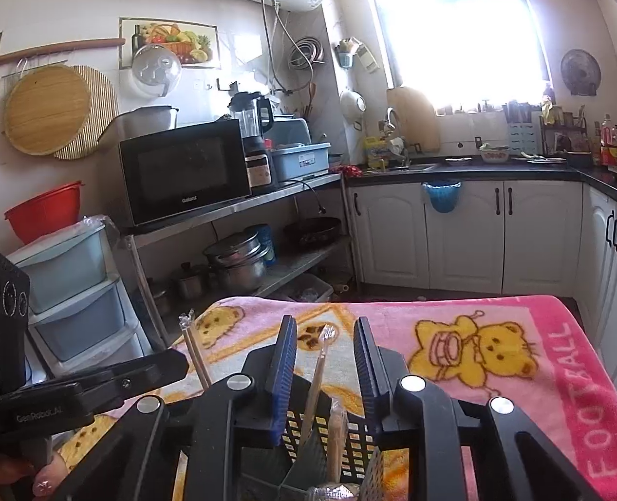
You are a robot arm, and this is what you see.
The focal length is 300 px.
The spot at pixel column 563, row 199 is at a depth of 0.96 metres.
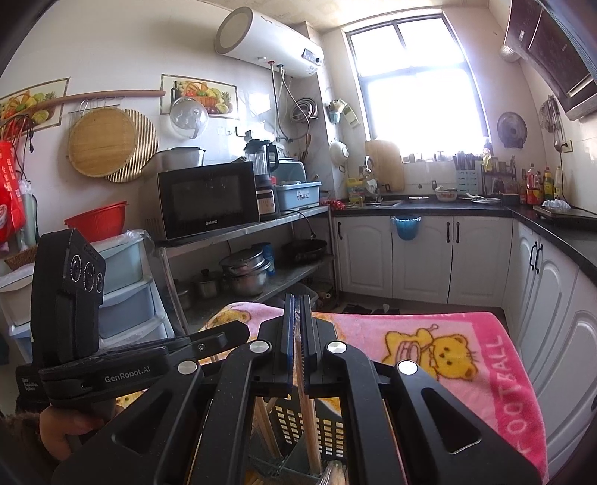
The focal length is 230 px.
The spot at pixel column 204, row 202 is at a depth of 0.81 metres.
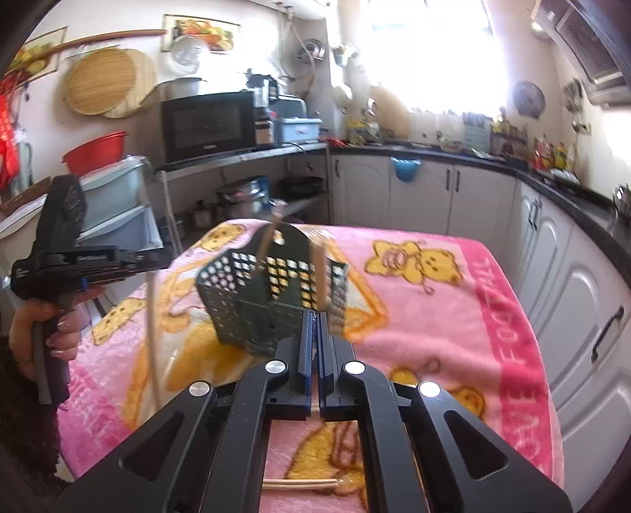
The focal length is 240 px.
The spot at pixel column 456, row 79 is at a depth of 1.29 metres.
